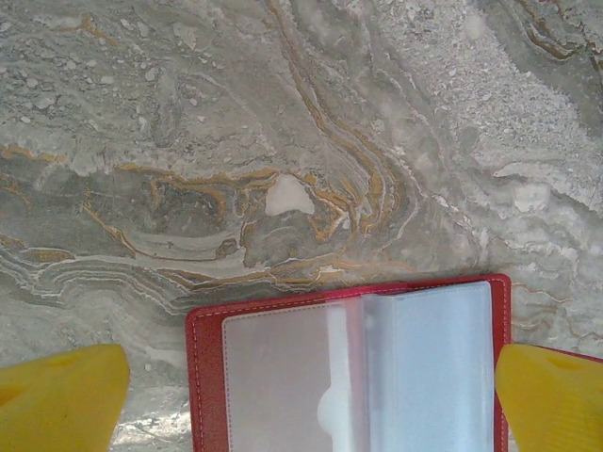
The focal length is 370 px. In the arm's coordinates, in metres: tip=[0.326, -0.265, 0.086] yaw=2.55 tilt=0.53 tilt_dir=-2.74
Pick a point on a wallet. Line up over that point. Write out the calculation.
Wallet: at (382, 367)
Where the gripper would land: (266, 310)
Offset right in the image ≈ 0.056 m
Offset up in the image ≈ -0.033 m
Image right, in the arm's axes = (cos(yaw), sin(yaw)) = (cos(2.55), sin(2.55)) = (-0.830, 0.558)
Image up, in the arm's axes = (-sin(yaw), cos(yaw)) = (-0.558, -0.830)
Move = offset right × image right + offset up × image up = 0.056 × (-0.830, 0.558) + (-0.033) × (-0.558, -0.830) = (-0.028, 0.059) m
New position = tip + move = (0.326, -0.265) + (-0.028, 0.059) = (0.298, -0.206) m
Length of the move = √((-0.028)² + 0.059²) = 0.065 m
Lined up already (within 0.02 m)? 0.065 ≥ 0.02, so no
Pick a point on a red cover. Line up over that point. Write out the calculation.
Red cover: at (203, 320)
Where the gripper would land: (266, 310)
Offset right in the image ≈ -0.025 m
Offset up in the image ≈ -0.002 m
Image right, in the arm's axes = (cos(yaw), sin(yaw)) = (cos(2.55), sin(2.55)) = (-0.830, 0.558)
Image up, in the arm's axes = (-sin(yaw), cos(yaw)) = (-0.558, -0.830)
Move = offset right × image right + offset up × image up = -0.025 × (-0.830, 0.558) + (-0.002) × (-0.558, -0.830) = (0.022, -0.012) m
New position = tip + move = (0.326, -0.265) + (0.022, -0.012) = (0.348, -0.277) m
Length of the move = √(0.022² + (-0.012)²) = 0.025 m
Lined up already (within 0.02 m)? 0.025 ≥ 0.02, so no
